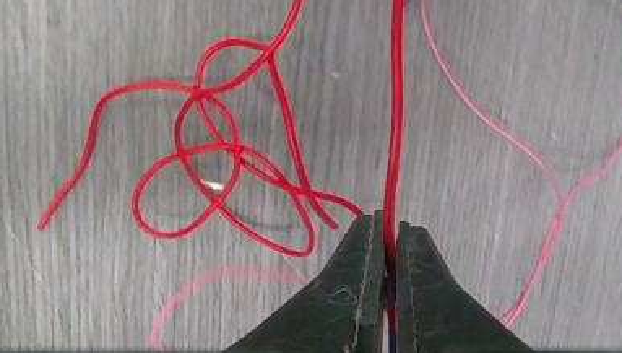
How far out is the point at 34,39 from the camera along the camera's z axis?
21.3 centimetres

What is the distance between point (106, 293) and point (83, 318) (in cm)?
1.1

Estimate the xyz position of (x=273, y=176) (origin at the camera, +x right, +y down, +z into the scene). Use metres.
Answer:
(-0.012, 0.000, 0.238)

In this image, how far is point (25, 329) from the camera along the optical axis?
0.24 metres

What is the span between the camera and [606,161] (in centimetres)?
25.5

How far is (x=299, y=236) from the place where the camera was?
0.810 ft

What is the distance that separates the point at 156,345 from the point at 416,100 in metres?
0.12

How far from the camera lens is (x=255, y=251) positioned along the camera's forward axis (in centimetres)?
24.6

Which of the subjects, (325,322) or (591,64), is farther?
(591,64)

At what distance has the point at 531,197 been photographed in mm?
256

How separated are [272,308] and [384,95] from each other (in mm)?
85

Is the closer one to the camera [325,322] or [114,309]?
[325,322]

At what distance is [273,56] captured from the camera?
0.737 ft

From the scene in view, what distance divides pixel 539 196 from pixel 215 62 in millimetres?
127

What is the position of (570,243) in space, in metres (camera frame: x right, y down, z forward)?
(0.102, 0.026, 0.265)

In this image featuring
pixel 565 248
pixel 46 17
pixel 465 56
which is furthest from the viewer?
pixel 565 248

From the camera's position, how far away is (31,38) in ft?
0.70
